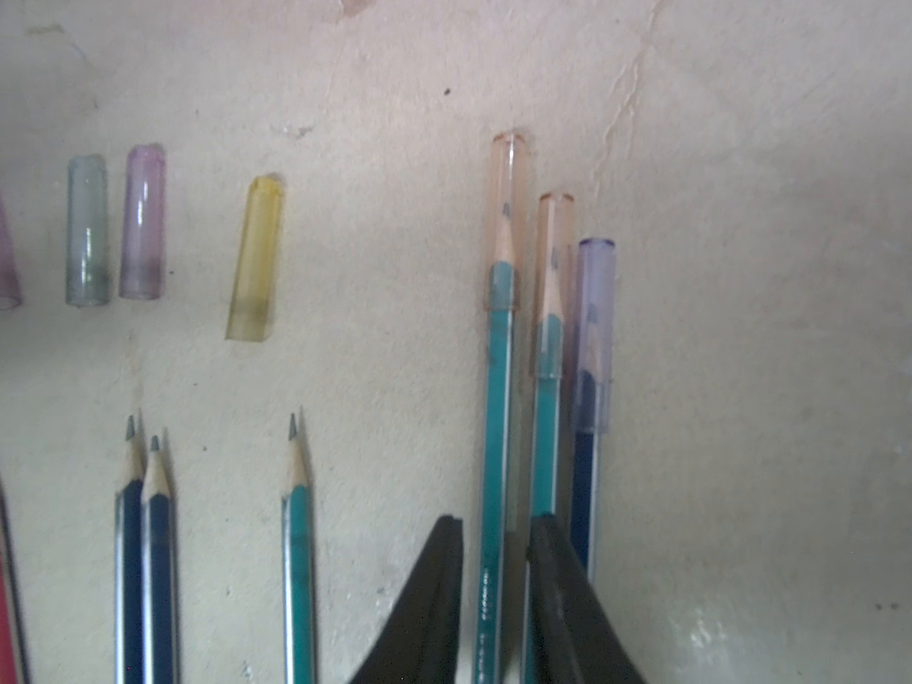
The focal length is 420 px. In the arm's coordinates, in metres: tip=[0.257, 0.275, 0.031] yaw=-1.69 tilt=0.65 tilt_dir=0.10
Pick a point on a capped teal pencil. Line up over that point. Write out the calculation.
Capped teal pencil: at (496, 422)
Where the gripper would land: (508, 525)
Offset right in the image ≈ -0.003 m
Offset up in the image ≈ 0.025 m
Image right, in the arm's axes = (cos(yaw), sin(yaw)) = (cos(-1.69), sin(-1.69)) = (-0.119, -0.993)
Image up, in the arm's axes = (-sin(yaw), cos(yaw)) = (0.993, -0.119)
Move = offset right · image right + offset up · image up = -0.003 · (-0.119, -0.993) + 0.025 · (0.993, -0.119) = (0.025, 0.000) m
Target = tip + move = (0.257, 0.275) + (0.025, 0.000) = (0.282, 0.275) m
Distance to move = √(0.025² + 0.000²) = 0.025 m
Lined up already (within 0.02 m)? 0.025 ≥ 0.02, so no
